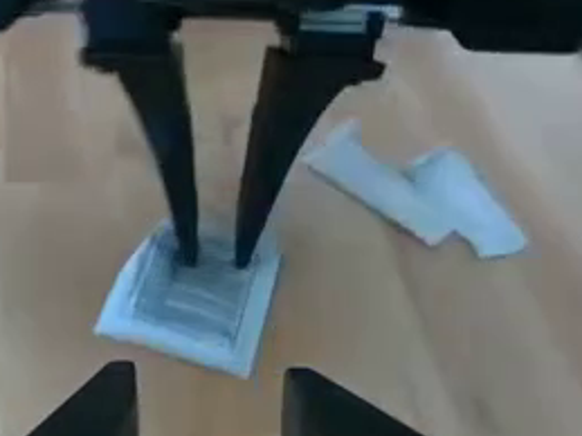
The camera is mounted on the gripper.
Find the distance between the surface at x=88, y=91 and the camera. 0.299 metres
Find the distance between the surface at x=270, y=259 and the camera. 0.253 metres
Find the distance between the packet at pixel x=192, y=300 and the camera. 0.235 metres
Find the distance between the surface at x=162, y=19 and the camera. 0.209 metres
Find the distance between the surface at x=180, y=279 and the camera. 0.239 metres
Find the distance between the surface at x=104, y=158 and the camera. 0.273 metres
